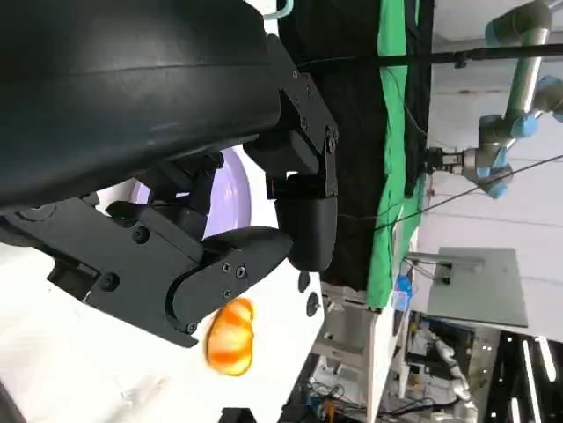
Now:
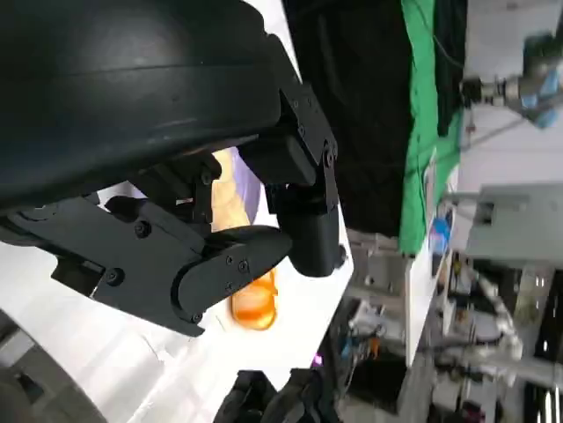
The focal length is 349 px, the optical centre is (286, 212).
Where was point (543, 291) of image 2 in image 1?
[489, 359]
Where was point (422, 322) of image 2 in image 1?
[383, 381]
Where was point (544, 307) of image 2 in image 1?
[491, 375]
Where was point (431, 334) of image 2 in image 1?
[388, 397]
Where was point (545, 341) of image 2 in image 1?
[492, 411]
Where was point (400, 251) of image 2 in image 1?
[367, 305]
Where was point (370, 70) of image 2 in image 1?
[348, 128]
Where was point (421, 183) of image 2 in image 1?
[390, 238]
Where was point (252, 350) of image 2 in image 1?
[221, 400]
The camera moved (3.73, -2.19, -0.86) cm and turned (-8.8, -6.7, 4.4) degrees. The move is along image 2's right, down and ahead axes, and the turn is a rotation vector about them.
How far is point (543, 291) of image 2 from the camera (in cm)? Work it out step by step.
Match in image 1: (489, 359)
Lens distortion: small
Corrected for the turn = (489, 359) rotated by (8.8, 6.7, -4.4) degrees = (545, 291)
Parallax in x = 545 - 543 = 2 px, too small to triangulate
Estimated depth ≈ 417.6 cm
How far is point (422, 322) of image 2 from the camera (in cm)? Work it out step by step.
Match in image 1: (383, 381)
Lens distortion: small
Corrected for the turn = (383, 381) rotated by (8.8, 6.7, -4.4) degrees = (432, 315)
Parallax in x = 432 - 422 = 10 px
Pixels from centre = 432 - 286 = 146 px
Depth = (focal length · move right - pixels from centre · move ahead) / parallax = (349 · 3.73 - 146 · (-0.86)) / 10 = (1301.77 - (-125.56)) / 10 = 1427.33 / 10 = 142.7 cm
